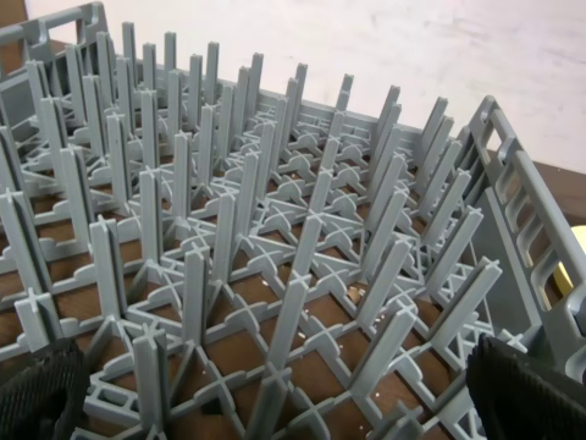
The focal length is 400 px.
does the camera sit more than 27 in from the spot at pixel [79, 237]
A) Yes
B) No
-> B
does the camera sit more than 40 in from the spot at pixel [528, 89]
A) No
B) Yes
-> A
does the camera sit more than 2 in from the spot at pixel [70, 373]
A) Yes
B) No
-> A
